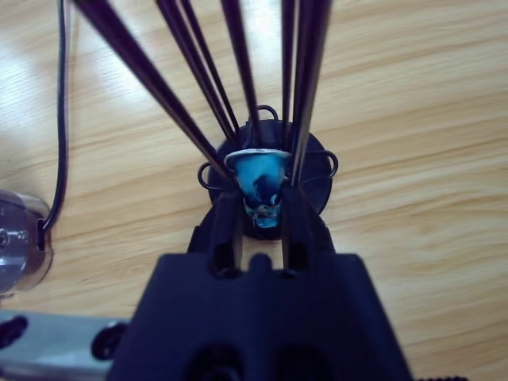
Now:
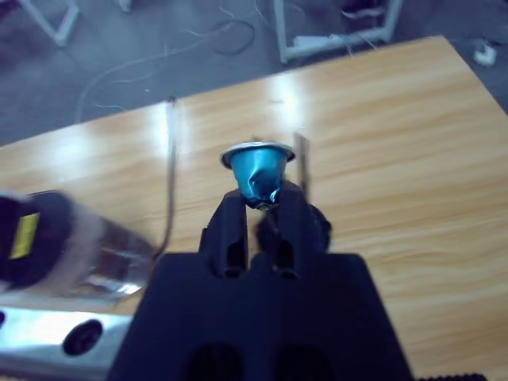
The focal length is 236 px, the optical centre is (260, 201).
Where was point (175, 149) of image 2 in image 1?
[66, 43]
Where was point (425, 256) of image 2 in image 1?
[481, 204]
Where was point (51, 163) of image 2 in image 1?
out of view
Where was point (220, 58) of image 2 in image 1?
out of view
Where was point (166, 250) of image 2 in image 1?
[62, 215]
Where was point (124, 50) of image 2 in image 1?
out of view
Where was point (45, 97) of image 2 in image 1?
out of view
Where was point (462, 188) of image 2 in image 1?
out of view
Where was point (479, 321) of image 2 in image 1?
out of view
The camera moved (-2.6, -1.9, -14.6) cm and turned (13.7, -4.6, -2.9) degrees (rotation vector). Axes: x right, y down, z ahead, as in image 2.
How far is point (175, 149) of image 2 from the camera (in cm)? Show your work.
Match in image 1: (66, 43)
Lens distortion: too large to triangulate
Estimated depth ≈ 47.0 cm
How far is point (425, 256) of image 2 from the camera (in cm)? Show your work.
Match in image 1: (481, 204)
Lens distortion: small
Without the rotation = (481, 204) rotated by (-13.7, 4.6, 2.9) degrees = (528, 278)
Disparity in x = 528 − 425 = 103 px
Pixels from centre = 528 − 260 = 268 px
Depth = (focal length × move right − pixels from centre × move ahead) / disparity = (236 × (-2.6) − 268 × (-14.6)) / 103 = (-613.6 − (-3912.8)) / 103 = 3299.2 / 103 = 32.0 cm
